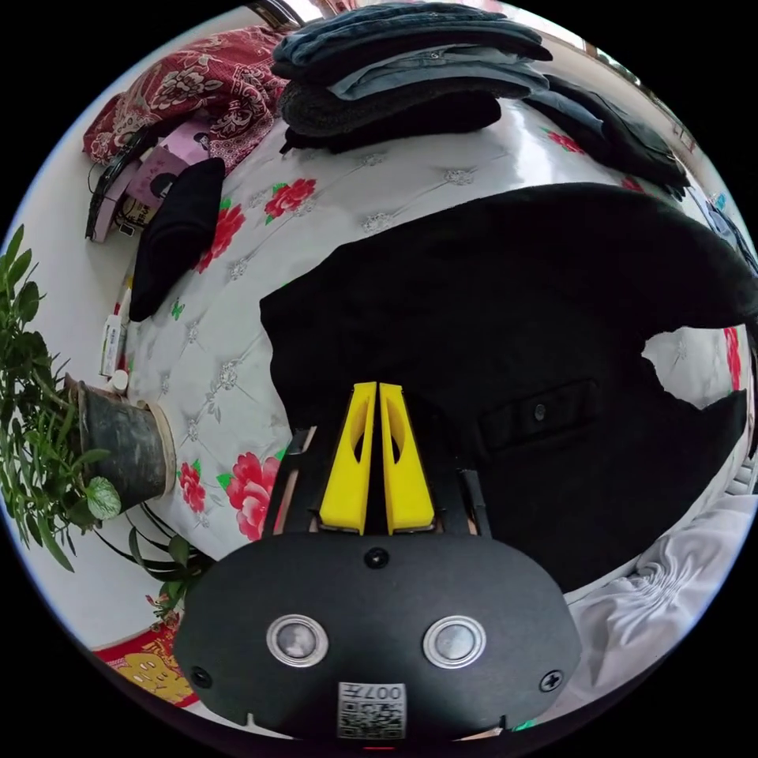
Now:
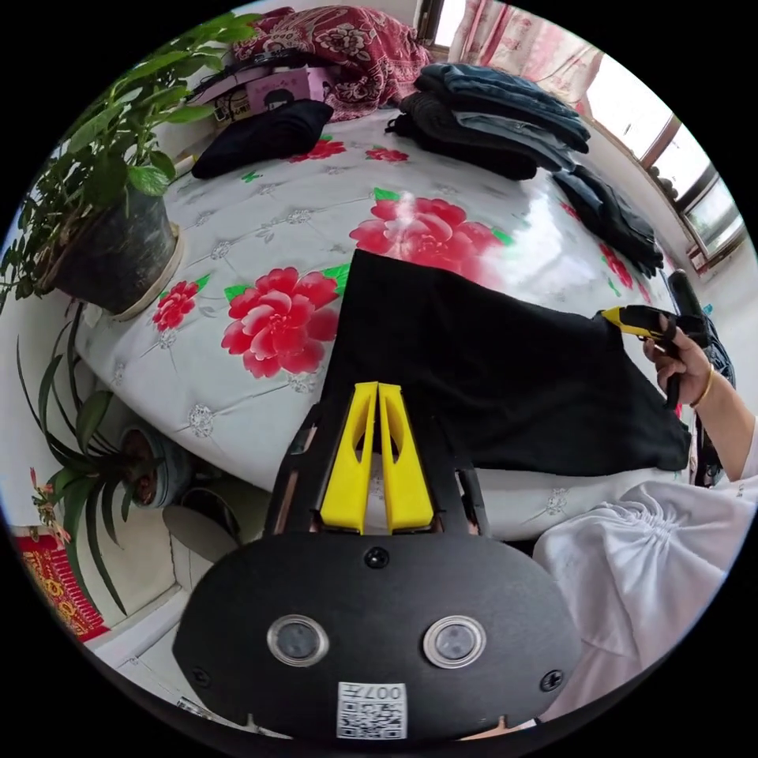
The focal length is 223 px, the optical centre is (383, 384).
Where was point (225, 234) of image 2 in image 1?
[188, 409]
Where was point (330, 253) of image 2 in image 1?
[273, 430]
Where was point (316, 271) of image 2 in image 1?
[270, 457]
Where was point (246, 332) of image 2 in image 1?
[251, 522]
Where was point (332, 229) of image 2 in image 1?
[261, 389]
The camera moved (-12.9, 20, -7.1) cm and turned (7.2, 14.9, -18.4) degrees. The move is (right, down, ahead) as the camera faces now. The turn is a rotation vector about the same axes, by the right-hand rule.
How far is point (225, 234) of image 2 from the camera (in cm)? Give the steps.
Same point in image 1: (188, 409)
Lens distortion: too large to triangulate
Depth: about 26.2 cm
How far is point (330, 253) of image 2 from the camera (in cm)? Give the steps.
Same point in image 1: (273, 430)
Lens distortion: too large to triangulate
Depth: about 26.2 cm
